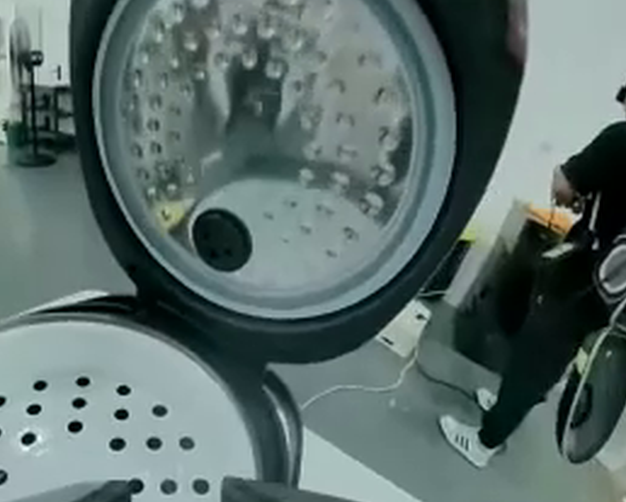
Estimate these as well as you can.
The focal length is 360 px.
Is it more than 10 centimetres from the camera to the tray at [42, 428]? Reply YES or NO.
YES.
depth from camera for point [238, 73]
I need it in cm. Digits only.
19.5
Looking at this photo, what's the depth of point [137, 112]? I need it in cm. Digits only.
22.4
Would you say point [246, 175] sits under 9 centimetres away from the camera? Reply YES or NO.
NO.
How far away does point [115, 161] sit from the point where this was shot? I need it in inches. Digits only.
9.6
